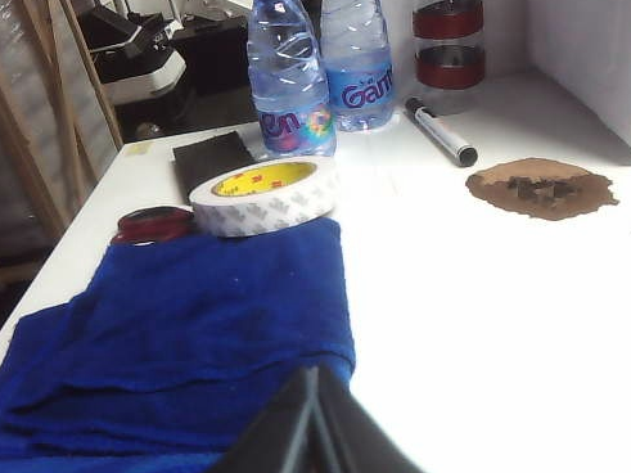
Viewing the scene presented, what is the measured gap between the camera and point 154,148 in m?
0.658

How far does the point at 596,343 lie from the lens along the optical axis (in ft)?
1.005

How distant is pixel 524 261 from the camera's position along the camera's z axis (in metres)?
0.371

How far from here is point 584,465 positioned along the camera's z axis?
0.254 metres

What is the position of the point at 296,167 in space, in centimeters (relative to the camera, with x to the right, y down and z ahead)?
(-1.6, -5.6, 47.2)

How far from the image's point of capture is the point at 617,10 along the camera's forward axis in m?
0.440

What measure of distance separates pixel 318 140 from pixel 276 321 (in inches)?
9.01

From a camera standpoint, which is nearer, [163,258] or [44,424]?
[44,424]

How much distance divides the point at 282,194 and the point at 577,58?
0.301m

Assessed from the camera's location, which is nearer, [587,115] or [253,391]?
[253,391]

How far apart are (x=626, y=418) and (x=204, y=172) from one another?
1.313 ft

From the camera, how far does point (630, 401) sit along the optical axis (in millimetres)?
275

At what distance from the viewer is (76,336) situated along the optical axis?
37.3 cm

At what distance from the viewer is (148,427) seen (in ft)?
1.020

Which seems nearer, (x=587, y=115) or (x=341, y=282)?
(x=341, y=282)

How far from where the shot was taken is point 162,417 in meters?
0.311

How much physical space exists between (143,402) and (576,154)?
0.373 m

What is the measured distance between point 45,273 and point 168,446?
0.239 m

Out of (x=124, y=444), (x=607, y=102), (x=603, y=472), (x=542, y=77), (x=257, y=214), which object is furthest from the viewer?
(x=542, y=77)

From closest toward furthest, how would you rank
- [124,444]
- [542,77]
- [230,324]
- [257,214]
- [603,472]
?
[603,472] < [124,444] < [230,324] < [257,214] < [542,77]

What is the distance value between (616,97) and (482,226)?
0.533 ft

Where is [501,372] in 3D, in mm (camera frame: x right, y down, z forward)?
(96, 70, 303)

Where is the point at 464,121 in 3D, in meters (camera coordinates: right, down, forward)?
(0.144, -0.111, 0.565)
